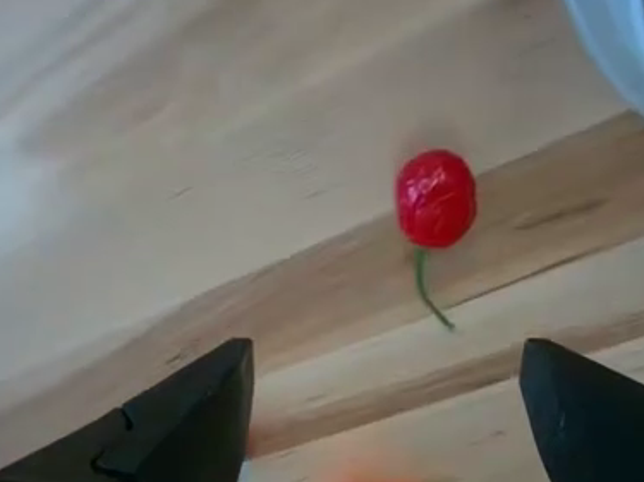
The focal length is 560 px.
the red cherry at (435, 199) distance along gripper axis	5 cm
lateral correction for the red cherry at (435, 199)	right
